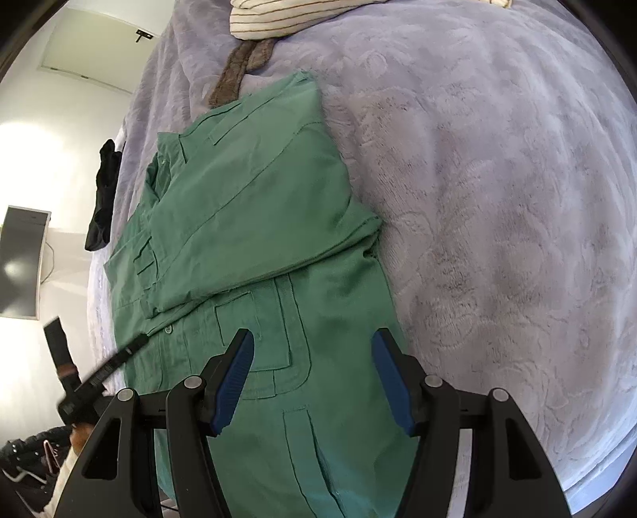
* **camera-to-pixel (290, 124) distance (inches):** 7.4
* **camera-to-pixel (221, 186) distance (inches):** 8.8
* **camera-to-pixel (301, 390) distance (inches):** 6.3
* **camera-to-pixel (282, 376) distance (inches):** 6.7
